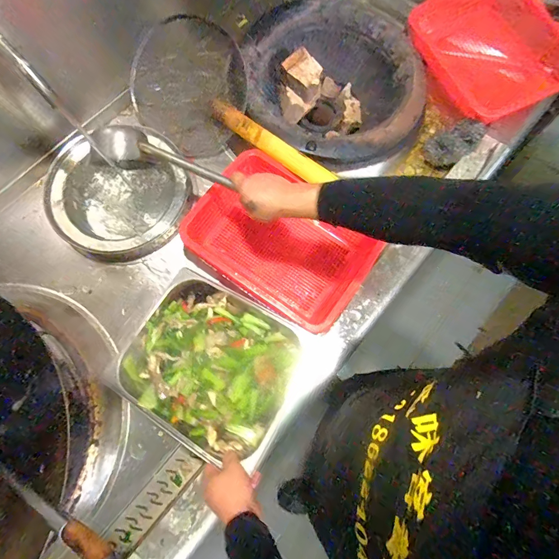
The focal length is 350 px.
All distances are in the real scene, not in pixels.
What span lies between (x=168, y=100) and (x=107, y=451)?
0.80 metres

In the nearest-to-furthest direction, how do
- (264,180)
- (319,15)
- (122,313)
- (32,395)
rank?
(264,180) → (32,395) → (122,313) → (319,15)

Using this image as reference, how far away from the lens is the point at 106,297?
736 millimetres

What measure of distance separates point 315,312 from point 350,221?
28.6cm

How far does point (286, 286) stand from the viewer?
0.75 metres

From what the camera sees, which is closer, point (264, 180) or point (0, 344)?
point (264, 180)

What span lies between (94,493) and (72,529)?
26.7 centimetres

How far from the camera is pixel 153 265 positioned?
75.8 cm

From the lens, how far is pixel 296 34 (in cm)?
88.4

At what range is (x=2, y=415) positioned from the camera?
59.1 centimetres

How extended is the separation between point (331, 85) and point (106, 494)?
1.09m

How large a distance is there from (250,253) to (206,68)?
469mm

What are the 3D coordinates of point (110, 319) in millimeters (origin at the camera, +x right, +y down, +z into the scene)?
(-360, 85, 727)

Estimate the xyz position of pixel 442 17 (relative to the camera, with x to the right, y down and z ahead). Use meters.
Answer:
(0.451, -0.727, 0.953)

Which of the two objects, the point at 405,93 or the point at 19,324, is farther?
the point at 405,93

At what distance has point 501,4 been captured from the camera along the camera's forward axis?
35.49 inches

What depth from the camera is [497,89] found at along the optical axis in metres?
0.95

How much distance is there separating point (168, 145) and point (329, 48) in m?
0.50

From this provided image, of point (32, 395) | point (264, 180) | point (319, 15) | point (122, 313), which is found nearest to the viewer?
point (264, 180)

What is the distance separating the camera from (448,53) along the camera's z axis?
910 mm

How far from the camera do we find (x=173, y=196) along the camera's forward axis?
753 millimetres

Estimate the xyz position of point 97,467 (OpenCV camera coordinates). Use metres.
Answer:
(-0.332, 0.341, 0.632)

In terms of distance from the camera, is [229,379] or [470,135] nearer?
[229,379]
